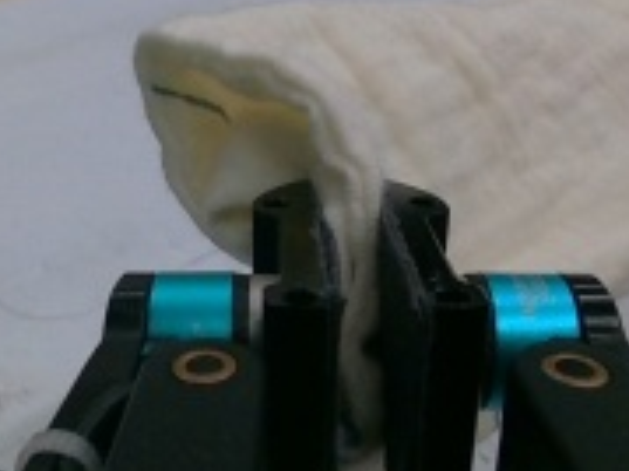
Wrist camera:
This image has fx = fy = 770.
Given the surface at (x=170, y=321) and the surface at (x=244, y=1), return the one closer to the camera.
surface at (x=170, y=321)
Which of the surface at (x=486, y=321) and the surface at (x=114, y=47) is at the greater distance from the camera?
surface at (x=114, y=47)
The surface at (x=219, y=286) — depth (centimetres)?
8.6
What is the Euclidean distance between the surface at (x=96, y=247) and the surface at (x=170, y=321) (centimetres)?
21.8
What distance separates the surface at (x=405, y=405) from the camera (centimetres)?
8.6
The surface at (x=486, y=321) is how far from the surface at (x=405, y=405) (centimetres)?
1.4
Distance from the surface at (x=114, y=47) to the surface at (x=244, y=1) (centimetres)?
9.3
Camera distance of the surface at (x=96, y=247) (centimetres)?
29.0
